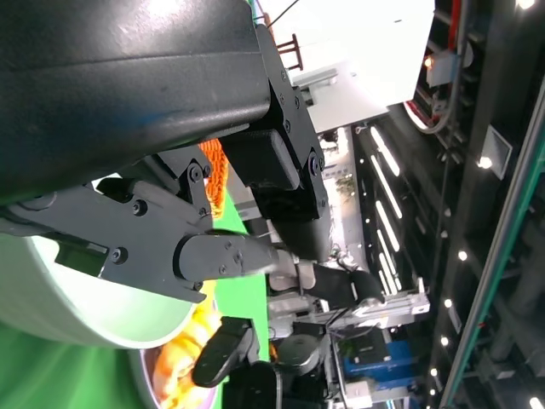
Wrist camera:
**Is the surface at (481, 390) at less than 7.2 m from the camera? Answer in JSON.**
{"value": true}

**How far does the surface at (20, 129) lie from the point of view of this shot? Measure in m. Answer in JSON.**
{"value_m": 0.06}

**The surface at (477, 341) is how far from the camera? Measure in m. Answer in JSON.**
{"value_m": 4.96}

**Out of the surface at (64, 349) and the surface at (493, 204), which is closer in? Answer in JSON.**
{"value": "surface at (64, 349)"}

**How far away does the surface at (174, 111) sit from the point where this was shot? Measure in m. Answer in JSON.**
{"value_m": 0.08}

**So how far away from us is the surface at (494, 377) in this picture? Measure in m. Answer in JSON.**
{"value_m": 4.63}

